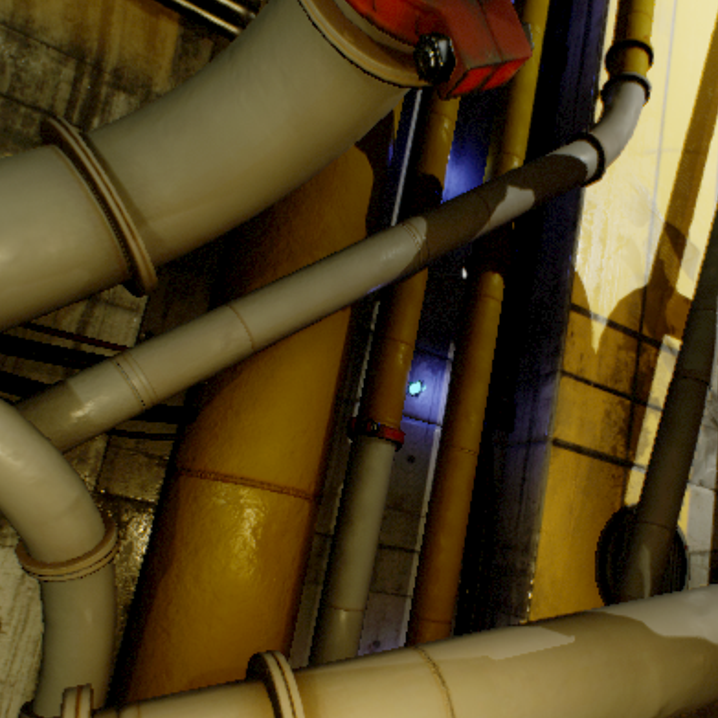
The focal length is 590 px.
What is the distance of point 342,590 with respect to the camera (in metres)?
2.96

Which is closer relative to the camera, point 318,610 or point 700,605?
point 700,605

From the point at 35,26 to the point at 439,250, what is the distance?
6.47 ft

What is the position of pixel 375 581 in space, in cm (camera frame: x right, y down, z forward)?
(11, 136, 343)

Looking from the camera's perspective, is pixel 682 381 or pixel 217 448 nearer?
pixel 217 448

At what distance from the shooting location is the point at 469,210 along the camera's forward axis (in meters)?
3.22

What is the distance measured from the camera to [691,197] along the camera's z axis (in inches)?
181

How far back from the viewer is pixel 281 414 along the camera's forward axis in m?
2.74

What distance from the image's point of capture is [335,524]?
3432mm

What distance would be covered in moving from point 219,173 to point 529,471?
252 centimetres

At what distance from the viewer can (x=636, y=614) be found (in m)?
2.25

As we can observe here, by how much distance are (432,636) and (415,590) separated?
27cm

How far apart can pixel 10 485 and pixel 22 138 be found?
1684 mm

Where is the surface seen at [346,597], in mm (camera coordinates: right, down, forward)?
(-63, 1252, 2943)

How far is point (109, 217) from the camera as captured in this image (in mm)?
2227

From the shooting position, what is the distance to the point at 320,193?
308 cm

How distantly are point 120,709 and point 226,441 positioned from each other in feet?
3.99

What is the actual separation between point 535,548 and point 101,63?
3303mm

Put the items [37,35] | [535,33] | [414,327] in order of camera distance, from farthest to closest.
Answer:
[535,33] → [414,327] → [37,35]

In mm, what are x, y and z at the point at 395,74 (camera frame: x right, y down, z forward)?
(125, -836, 1909)

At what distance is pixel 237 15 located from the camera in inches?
101

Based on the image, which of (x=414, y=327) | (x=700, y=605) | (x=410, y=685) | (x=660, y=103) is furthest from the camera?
(x=660, y=103)

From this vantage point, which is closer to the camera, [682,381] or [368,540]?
[368,540]
